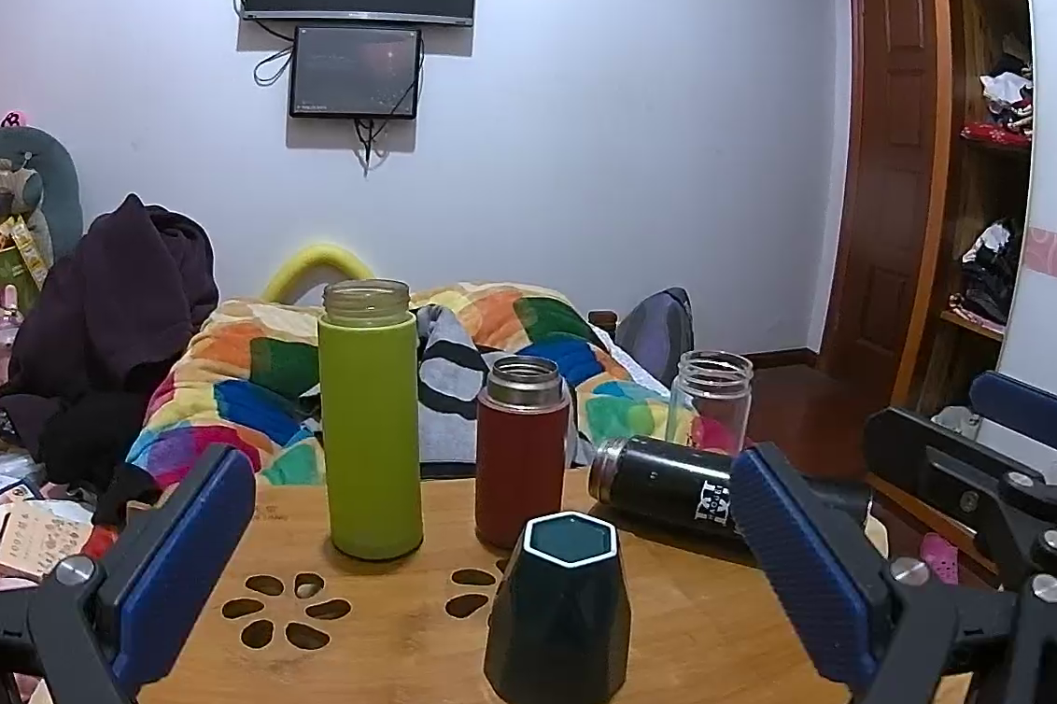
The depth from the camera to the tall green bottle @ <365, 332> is 32.1 centimeters.
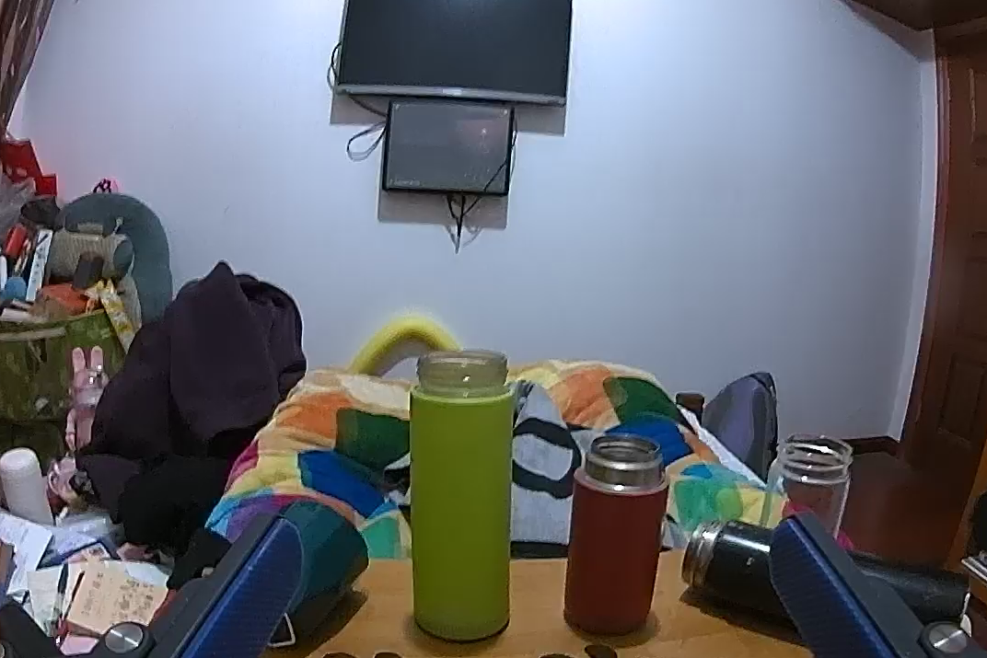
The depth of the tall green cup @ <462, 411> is 30.7 centimeters.
